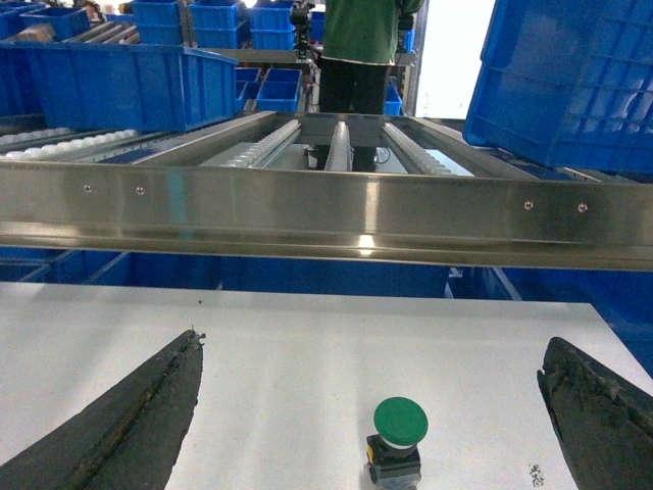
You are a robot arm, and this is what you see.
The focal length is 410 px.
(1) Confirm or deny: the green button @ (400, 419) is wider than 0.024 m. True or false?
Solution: true
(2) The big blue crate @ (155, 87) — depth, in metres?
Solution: 0.872 m
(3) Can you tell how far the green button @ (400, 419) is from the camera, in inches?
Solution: 11.2 in
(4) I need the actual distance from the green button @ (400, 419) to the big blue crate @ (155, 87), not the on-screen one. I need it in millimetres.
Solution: 863 mm
